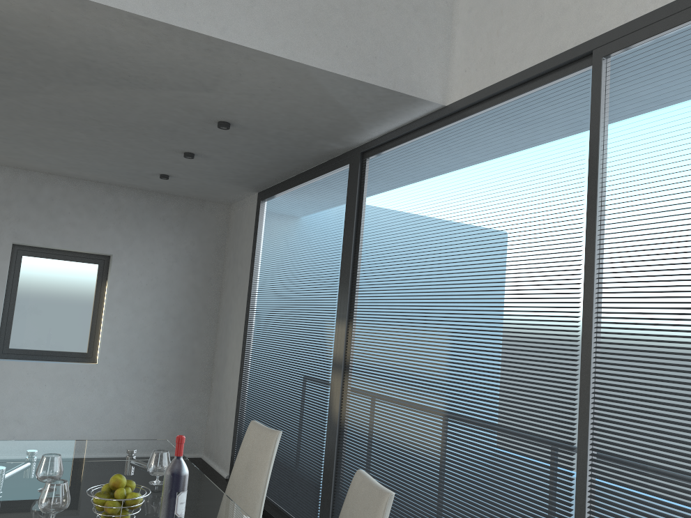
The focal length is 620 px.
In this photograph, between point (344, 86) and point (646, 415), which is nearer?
point (646, 415)

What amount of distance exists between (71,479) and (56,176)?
165 inches

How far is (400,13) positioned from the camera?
10.7 ft

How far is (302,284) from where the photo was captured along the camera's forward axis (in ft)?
15.8

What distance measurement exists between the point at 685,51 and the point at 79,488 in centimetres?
277

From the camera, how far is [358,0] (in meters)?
3.14

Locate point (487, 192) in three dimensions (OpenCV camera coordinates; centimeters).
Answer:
(69, -33, 301)

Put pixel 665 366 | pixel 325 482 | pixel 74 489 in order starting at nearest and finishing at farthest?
pixel 665 366 < pixel 74 489 < pixel 325 482

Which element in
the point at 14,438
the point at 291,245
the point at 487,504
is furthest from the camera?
the point at 14,438

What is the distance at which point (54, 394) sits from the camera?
5.88m

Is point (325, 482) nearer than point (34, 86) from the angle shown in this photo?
No

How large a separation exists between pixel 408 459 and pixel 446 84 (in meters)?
2.03

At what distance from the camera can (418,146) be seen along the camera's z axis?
3614 millimetres

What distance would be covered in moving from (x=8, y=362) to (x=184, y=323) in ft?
5.43

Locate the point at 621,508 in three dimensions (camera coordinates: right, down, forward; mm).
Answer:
(942, 852, 2117)

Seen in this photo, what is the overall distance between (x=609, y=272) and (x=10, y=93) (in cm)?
352

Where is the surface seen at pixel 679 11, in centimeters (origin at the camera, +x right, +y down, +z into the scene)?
(117, -87, 217)

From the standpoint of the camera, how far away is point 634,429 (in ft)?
6.97

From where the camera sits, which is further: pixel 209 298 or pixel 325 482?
pixel 209 298

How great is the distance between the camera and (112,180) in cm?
604

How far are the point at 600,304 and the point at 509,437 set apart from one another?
714 mm

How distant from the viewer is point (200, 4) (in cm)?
275

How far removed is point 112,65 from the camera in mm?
3187
